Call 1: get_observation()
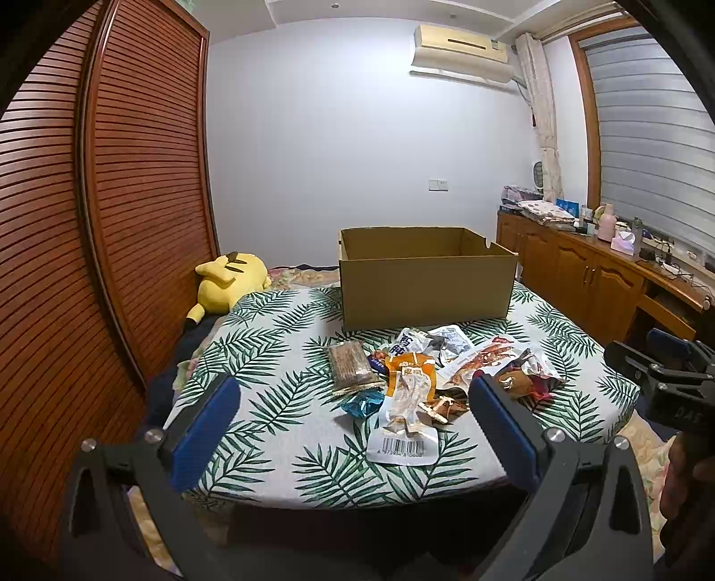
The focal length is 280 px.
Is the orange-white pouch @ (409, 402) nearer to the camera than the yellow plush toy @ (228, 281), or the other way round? the orange-white pouch
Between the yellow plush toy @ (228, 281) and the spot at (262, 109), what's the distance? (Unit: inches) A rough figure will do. about 63 inches
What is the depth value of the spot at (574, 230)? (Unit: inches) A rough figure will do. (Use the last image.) about 55 inches
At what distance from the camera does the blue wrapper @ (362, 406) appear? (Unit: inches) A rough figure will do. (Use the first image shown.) about 11 inches
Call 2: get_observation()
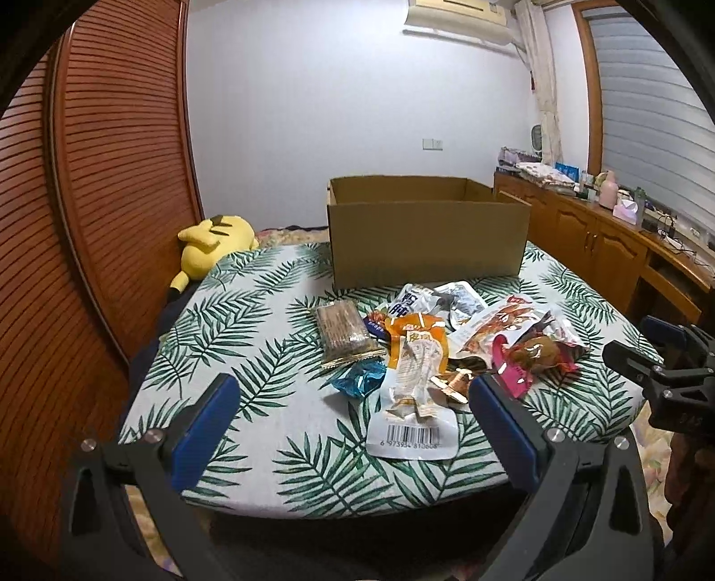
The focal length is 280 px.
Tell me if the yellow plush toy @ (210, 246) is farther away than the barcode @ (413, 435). yes
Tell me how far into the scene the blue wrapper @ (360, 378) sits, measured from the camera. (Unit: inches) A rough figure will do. about 9 inches
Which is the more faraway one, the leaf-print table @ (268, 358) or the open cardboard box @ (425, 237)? the open cardboard box
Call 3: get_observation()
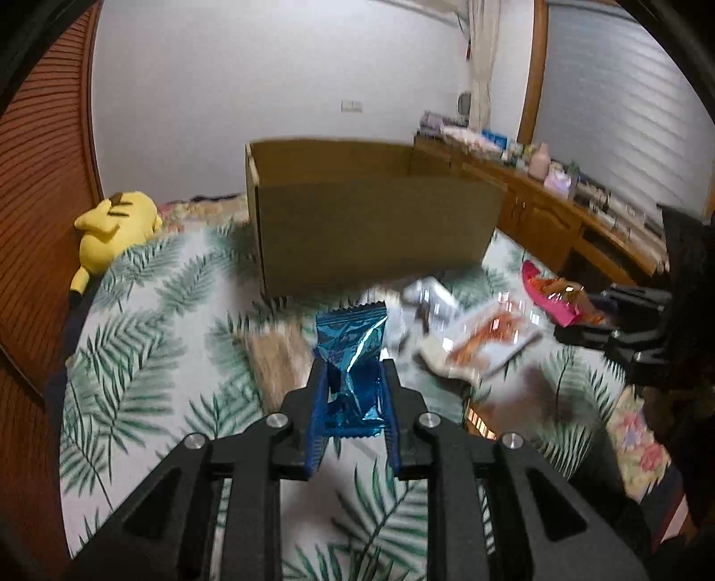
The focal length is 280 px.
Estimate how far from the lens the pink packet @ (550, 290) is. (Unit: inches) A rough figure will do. about 6 inches
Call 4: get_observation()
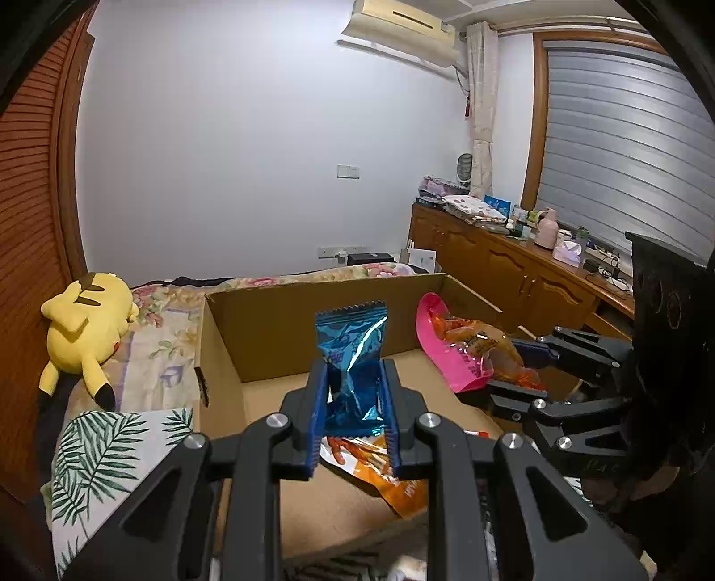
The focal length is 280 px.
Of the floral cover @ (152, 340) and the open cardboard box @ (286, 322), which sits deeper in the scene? the floral cover
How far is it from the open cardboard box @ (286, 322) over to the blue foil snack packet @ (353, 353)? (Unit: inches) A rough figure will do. about 8 inches
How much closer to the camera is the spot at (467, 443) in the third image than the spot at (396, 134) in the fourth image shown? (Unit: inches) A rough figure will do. 67 inches
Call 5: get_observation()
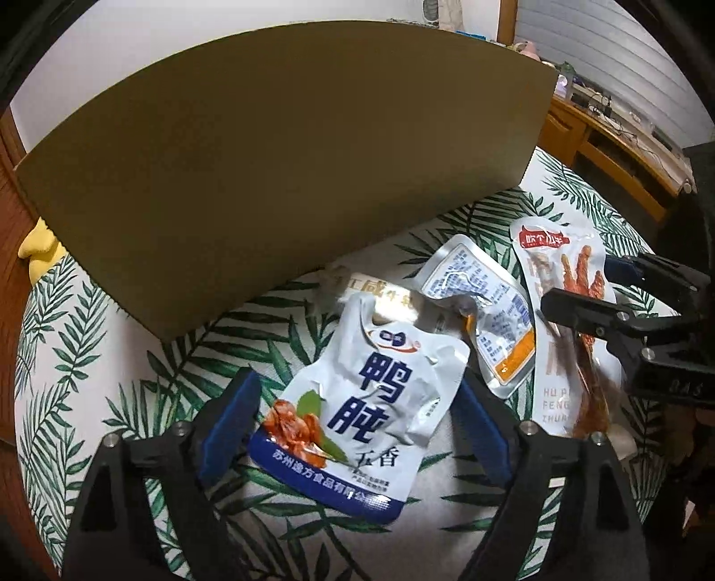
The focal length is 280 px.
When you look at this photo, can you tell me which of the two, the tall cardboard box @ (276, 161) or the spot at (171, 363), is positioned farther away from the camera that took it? the spot at (171, 363)
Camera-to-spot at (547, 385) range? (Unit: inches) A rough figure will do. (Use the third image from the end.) about 9 inches
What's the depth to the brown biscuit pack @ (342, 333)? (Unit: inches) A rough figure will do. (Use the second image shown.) about 11 inches
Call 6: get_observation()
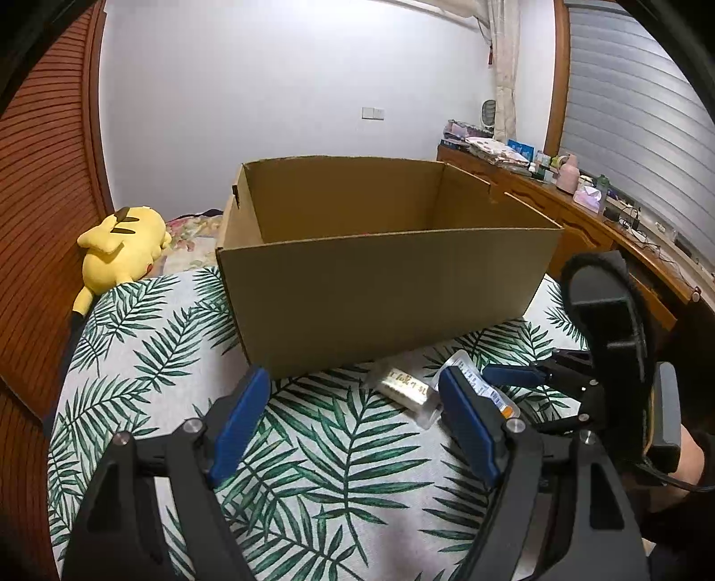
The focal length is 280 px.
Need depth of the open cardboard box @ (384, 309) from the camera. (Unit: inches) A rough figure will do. about 8 inches
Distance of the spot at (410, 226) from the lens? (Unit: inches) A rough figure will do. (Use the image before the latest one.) about 7 inches
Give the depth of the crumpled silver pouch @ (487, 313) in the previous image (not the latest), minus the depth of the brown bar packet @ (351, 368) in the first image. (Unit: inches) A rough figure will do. -8 inches
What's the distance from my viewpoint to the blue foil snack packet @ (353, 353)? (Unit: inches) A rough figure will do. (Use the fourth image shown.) about 5 inches
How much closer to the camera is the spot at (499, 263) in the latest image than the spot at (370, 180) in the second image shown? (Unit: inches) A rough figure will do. 12 inches
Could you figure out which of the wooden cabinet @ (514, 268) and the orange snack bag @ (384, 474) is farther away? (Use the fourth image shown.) the wooden cabinet
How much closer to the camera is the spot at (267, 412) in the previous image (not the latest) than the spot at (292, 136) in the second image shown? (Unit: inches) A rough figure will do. 64 inches
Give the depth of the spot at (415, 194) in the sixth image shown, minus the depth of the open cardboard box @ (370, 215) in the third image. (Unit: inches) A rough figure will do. 6 inches
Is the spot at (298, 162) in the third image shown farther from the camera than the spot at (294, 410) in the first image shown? yes
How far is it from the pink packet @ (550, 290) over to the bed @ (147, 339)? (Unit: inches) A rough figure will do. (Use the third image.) about 13 inches
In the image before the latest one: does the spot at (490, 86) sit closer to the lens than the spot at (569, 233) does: yes
